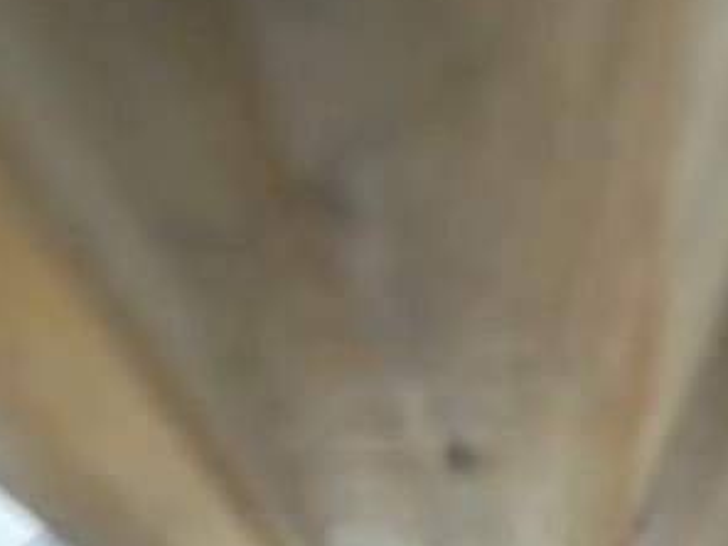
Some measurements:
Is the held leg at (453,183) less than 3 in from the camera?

Yes.

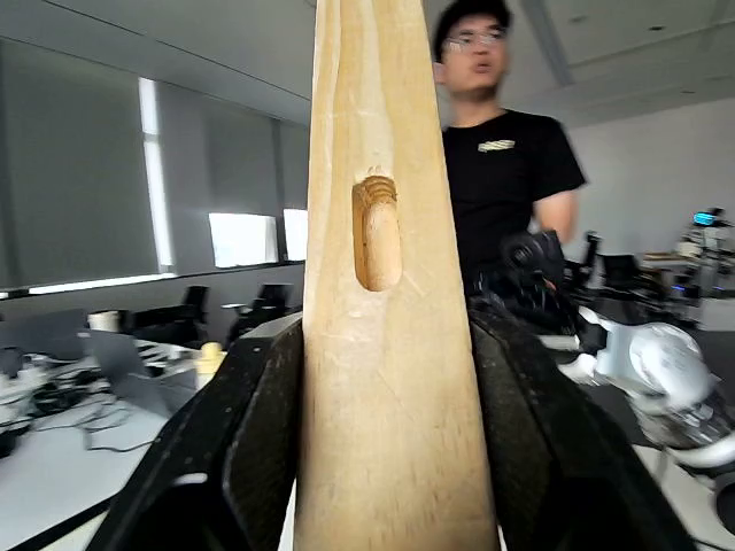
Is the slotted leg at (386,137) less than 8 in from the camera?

Yes.

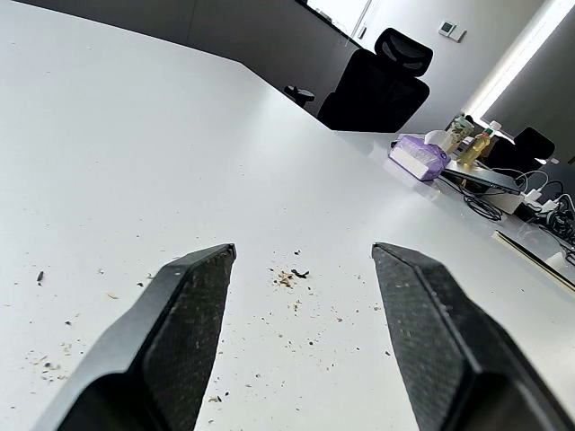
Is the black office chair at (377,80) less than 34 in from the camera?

No.

